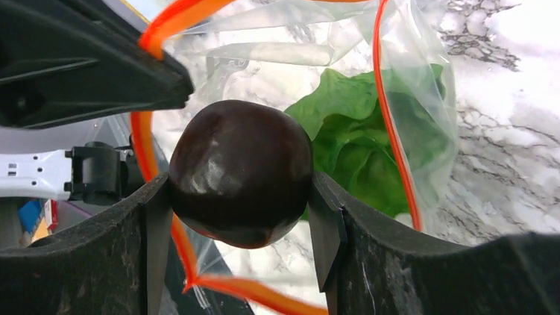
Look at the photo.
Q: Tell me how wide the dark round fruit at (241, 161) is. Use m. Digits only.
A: 0.055
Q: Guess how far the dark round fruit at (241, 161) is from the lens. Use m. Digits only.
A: 0.117
